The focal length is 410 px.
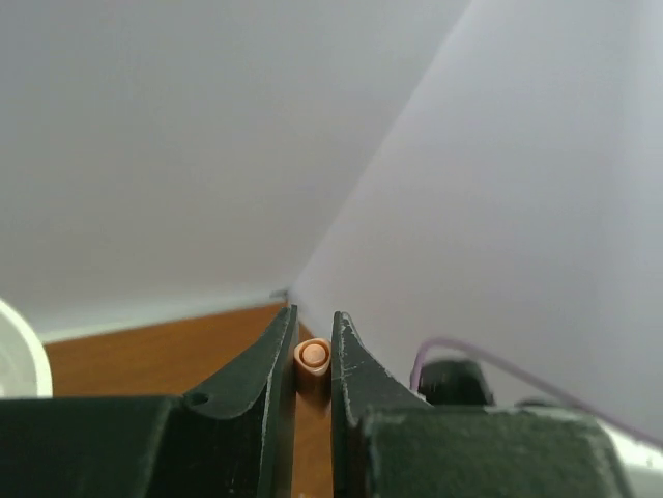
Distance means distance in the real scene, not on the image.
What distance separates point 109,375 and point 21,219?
23.9cm

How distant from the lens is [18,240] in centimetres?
46.6

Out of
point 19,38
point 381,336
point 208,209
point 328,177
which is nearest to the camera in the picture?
point 19,38

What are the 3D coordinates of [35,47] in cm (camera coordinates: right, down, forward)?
(-27.8, -18.8, 36.8)

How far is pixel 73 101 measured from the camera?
41.5 cm

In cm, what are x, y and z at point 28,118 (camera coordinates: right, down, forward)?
(-30.9, -13.3, 39.9)

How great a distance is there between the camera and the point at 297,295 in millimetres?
1025

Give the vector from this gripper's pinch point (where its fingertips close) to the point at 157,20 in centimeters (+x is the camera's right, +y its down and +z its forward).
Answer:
(-18.3, -27.1, 27.6)

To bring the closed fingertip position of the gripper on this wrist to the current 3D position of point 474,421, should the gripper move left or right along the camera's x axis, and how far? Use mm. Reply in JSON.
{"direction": "right", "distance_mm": 19}

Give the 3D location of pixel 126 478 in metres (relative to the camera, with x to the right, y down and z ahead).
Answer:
(-0.017, 0.018, 0.032)

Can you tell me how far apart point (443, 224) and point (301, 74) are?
400 mm

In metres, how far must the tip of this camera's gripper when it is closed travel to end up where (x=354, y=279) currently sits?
0.785

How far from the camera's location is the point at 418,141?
84.0 centimetres

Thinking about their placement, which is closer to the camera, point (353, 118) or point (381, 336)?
point (353, 118)

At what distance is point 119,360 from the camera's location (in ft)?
1.937

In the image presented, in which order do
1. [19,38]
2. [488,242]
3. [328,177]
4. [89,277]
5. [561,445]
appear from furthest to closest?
[328,177]
[488,242]
[89,277]
[19,38]
[561,445]

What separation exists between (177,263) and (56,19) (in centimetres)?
38.7

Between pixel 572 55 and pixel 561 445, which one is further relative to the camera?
pixel 572 55

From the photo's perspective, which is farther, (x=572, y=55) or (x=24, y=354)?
(x=572, y=55)

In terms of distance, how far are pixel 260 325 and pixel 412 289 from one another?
333mm

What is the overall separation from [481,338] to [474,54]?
54.5cm

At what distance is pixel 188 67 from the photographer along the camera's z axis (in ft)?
1.573

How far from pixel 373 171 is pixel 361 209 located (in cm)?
8.8

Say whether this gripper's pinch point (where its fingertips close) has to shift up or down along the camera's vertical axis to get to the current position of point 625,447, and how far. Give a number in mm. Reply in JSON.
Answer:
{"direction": "down", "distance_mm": 151}

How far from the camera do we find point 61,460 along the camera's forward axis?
0.101ft

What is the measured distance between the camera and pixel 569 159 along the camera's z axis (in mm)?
682

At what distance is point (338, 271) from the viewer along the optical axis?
955 mm
